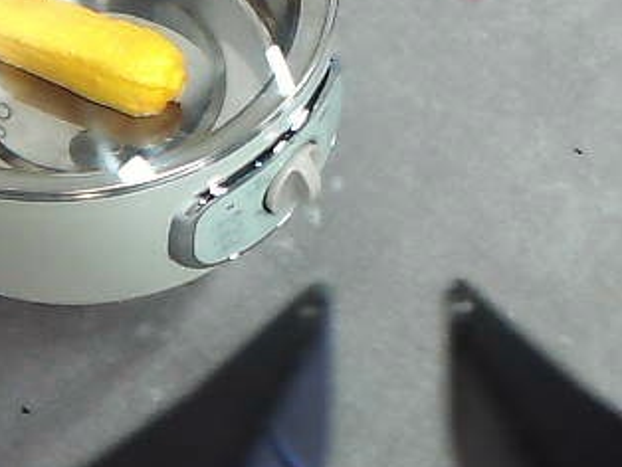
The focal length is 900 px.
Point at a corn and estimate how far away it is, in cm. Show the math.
Position in the image: (119, 64)
Opposite edges: (46, 77), (75, 4)
Span in pixels = sqrt((75 - 46)^2 + (77 - 4)^2) = 79 px
Real span ≈ 4.1 cm
Distance = focal length * real span / span in pixels = 900 * 4.1 / 79 = 46.7 cm
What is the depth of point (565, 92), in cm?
59.1
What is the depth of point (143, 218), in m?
0.378
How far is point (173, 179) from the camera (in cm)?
36.8
